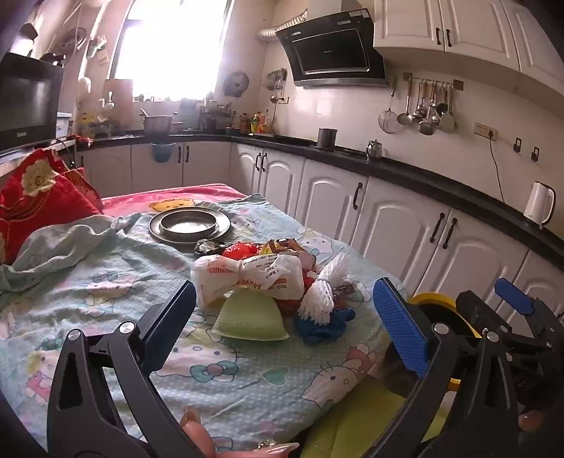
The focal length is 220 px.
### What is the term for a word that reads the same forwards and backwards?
Such a word is called a palindrome.

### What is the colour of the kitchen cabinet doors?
White

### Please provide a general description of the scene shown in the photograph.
The photograph shows a kitchen with a long run of cabinets, a dark countertop, a range hood and utensils hanging on the wall. In the foreground, a surface covered with a patterned sheet holds metal dishes, a plastic bag and various cloth-like items. Black gripper jaws are visible along the lower part of the image.

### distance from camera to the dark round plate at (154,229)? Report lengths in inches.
17.0 inches

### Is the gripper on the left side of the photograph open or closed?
Open

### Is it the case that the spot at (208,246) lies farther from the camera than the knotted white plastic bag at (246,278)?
Yep

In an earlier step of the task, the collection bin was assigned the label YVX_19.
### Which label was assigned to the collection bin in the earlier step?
The collection bin was assigned the label YVX_19.

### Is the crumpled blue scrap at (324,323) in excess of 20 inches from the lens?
Nope

